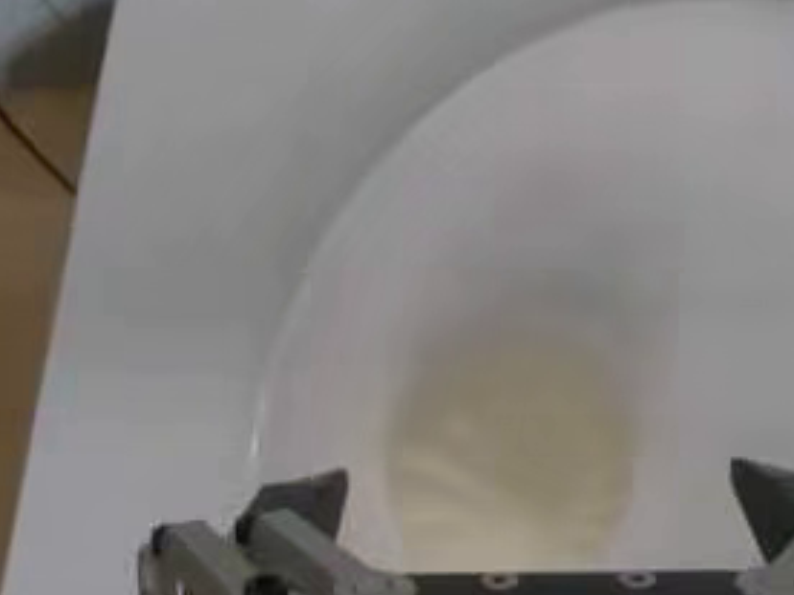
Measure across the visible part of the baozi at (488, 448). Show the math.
Physical size ≈ 8.1 cm
Edges: (389, 448), (634, 448)
Size in pixels = 634 - 389 = 245 px
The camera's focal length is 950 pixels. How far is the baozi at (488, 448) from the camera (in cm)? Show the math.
Distance from the camera = focal length × physical size / size in pixels = 950 × 8.1 / 245 = 31.4 cm
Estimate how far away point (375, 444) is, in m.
0.30
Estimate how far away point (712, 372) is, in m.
0.32
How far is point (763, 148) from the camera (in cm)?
31.1
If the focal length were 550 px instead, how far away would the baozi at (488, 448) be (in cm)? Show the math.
Distance from the camera = focal length × physical size / size in pixels = 550 × 8.1 / 245 = 18.2 cm
